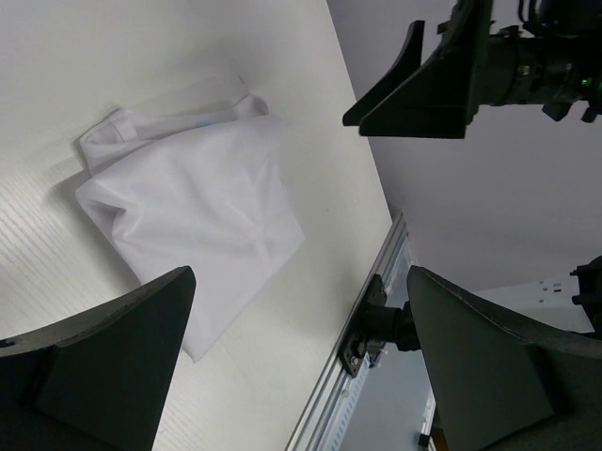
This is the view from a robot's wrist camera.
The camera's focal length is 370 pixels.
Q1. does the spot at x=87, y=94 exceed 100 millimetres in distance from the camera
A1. yes

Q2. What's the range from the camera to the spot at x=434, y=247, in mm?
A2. 883 millimetres or so.

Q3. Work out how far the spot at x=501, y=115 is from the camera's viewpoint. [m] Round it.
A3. Somewhere near 0.64 metres.

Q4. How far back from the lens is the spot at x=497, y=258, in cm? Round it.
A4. Its depth is about 83 centimetres.

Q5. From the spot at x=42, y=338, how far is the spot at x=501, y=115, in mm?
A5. Estimated: 732 millimetres.

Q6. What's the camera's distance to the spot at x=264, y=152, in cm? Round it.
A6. Roughly 42 centimetres.

